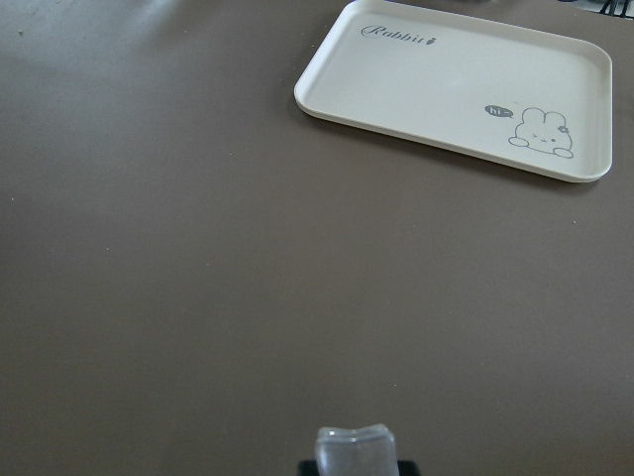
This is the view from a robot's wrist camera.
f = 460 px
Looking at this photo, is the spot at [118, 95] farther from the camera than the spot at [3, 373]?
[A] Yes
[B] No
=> A
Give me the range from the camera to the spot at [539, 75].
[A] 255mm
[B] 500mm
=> B
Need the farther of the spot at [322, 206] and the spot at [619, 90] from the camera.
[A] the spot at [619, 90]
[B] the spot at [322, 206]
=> A
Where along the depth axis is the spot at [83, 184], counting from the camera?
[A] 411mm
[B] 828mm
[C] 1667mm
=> A
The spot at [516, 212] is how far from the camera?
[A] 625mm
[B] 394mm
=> B
